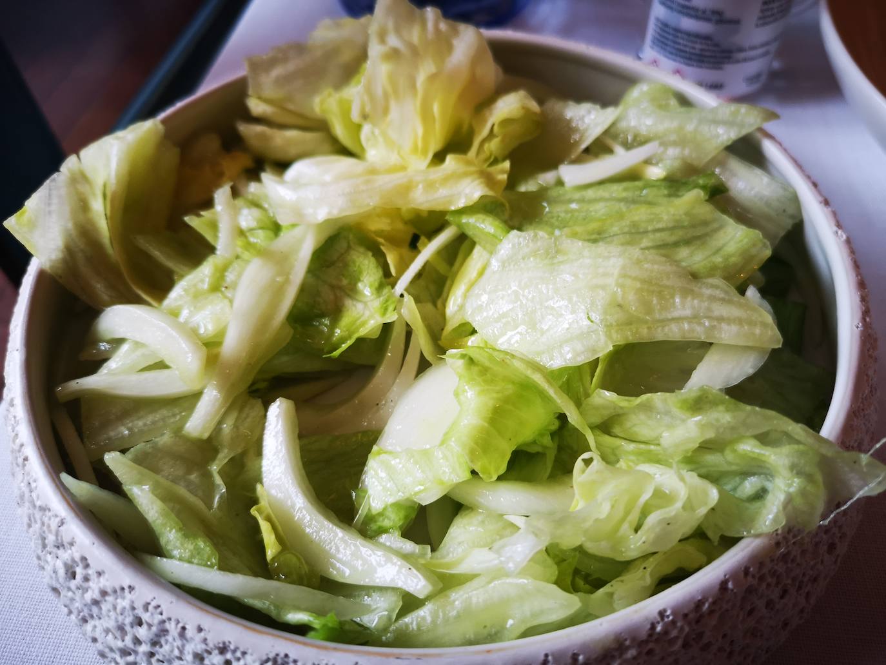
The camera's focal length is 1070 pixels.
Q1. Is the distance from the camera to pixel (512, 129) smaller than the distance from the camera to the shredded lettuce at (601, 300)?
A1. Nope

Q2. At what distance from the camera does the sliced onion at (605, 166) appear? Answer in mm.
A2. I'd estimate 330 mm.

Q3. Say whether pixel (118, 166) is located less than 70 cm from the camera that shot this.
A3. Yep

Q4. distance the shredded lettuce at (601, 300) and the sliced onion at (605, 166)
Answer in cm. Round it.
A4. Estimated: 7 cm.

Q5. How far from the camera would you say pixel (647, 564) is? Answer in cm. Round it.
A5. Looks like 25 cm.

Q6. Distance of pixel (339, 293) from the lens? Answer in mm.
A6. Approximately 317 mm.

